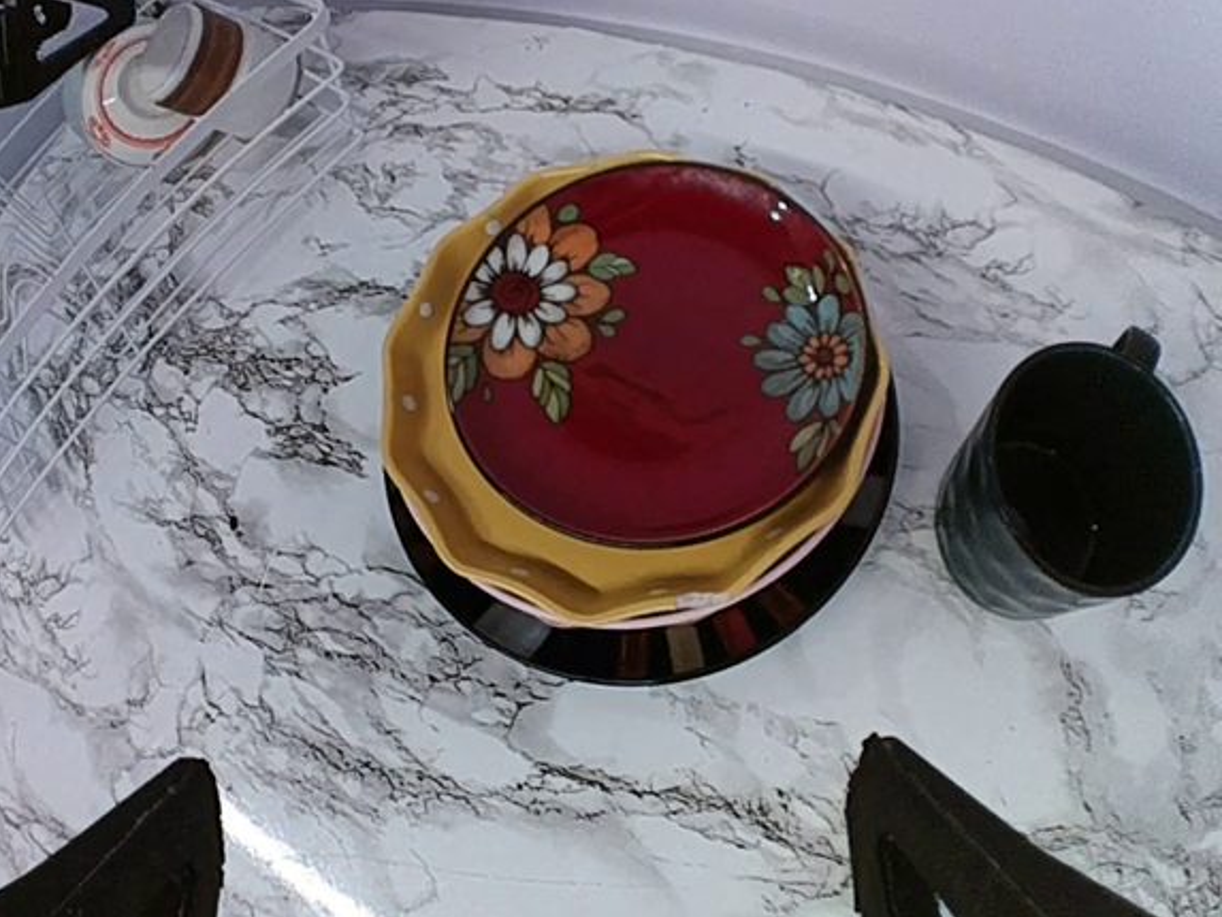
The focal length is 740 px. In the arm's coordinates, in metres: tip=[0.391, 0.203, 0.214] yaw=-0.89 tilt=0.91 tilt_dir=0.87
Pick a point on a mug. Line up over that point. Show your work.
Mug: pixel (1073, 491)
Spot straight below the gripper: (653, 759)
Gap right in the image ≈ 0.194 m
Gap up in the image ≈ 0.087 m
Image right, in the arm's axes = (cos(yaw), sin(yaw)) = (cos(-0.89), sin(-0.89)) = (0.629, -0.777)
Image up, in the arm's axes = (-sin(yaw), cos(yaw)) = (0.777, 0.629)
Move = gap right × image right + gap up × image up = 0.194 × (0.629, -0.777) + 0.087 × (0.777, 0.629) = (0.190, -0.096) m
Target = tip + move = (0.391, 0.203) + (0.190, -0.096) = (0.581, 0.107) m
Length of the move = √(0.190² + (-0.096)²) = 0.213 m
Lined up to begin with (within 0.02 m)? 0.213 ≥ 0.02, so no
